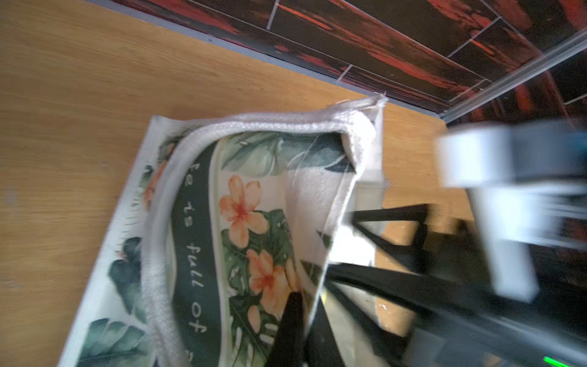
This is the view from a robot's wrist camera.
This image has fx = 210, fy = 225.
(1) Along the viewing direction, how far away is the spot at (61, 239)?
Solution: Approximately 9.4 inches.
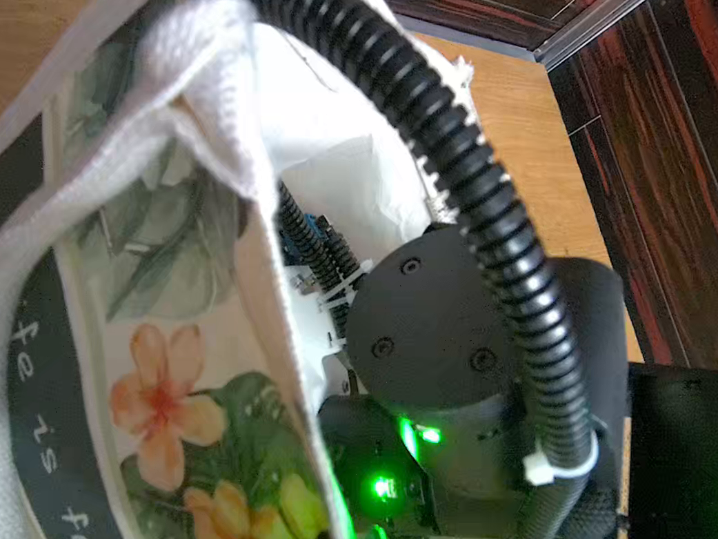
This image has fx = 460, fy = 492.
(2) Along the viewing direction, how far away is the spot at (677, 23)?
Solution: Approximately 28.1 inches.
